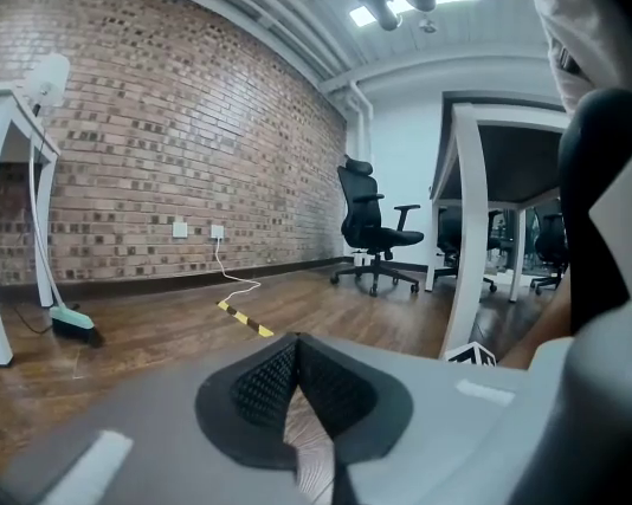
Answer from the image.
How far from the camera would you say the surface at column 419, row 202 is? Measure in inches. I'd say 81.6 in.
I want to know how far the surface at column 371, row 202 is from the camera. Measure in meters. About 1.641 m from the camera.
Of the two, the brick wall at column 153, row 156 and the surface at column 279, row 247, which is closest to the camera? It looks like the brick wall at column 153, row 156 is nearer.
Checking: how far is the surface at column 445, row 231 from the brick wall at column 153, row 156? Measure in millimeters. Just about 2257 mm.
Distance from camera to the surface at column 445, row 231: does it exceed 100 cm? Yes
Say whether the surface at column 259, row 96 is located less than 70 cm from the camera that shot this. No
